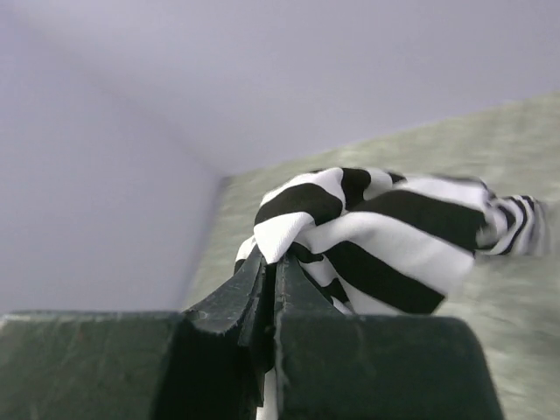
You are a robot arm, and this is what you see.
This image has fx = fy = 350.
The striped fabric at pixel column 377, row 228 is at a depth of one hundred sixty-two millimetres.
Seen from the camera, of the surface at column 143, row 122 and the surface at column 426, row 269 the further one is the surface at column 143, row 122.
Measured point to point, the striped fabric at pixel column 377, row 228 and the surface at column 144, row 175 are nine hundred seven millimetres apart.
